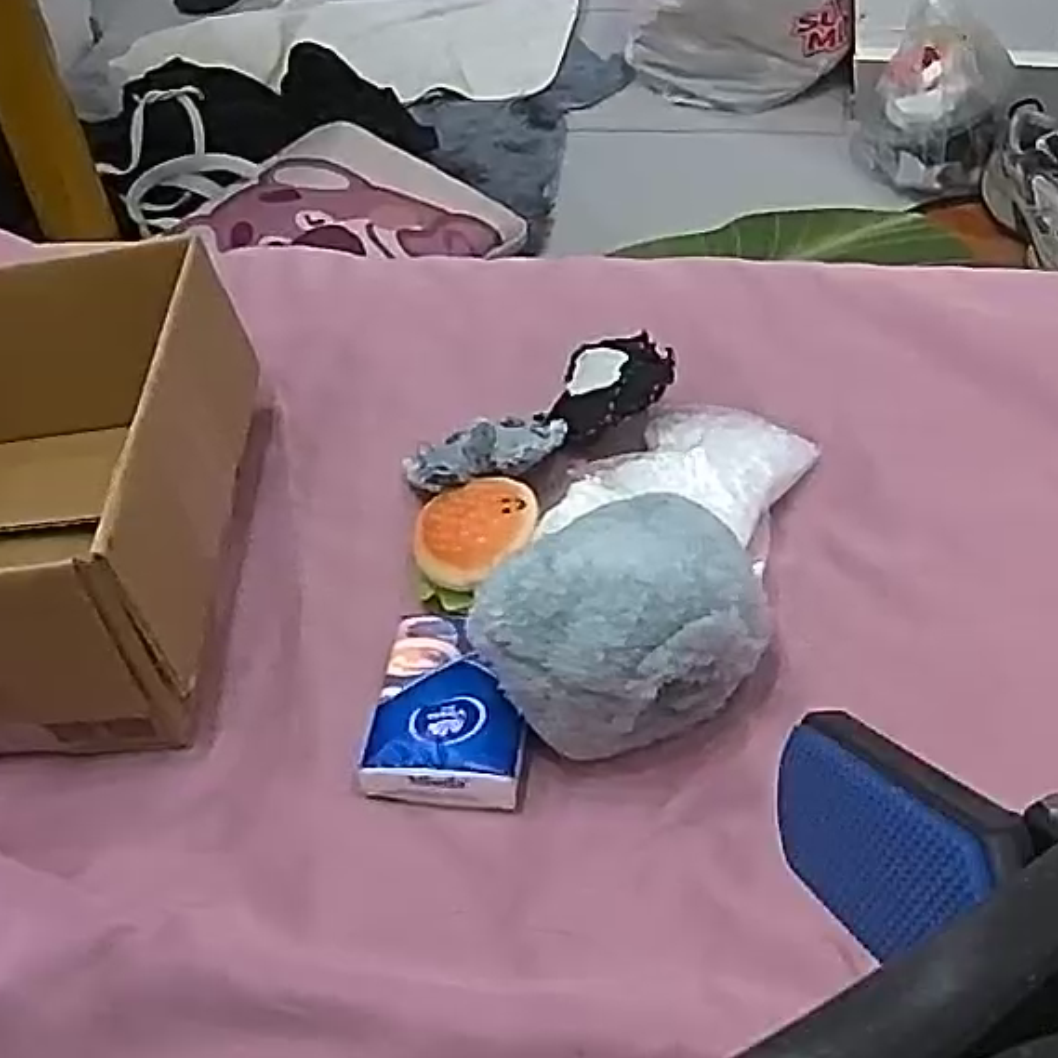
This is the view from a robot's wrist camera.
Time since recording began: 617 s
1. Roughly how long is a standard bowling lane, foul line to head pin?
About 18 metres (60 feet)
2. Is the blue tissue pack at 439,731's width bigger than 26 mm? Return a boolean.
True
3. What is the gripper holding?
Nothing
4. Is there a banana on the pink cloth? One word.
No
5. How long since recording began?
617 s
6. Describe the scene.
A small group of items, including a fluffy grey-blue object, a burger-shaped toy and a blue and white pack, lies on a pink cloth. An open cardboard box stands to the left, and part of a blue and black device shows at the lower right. Clothes and plastic bags are on the floor behind.
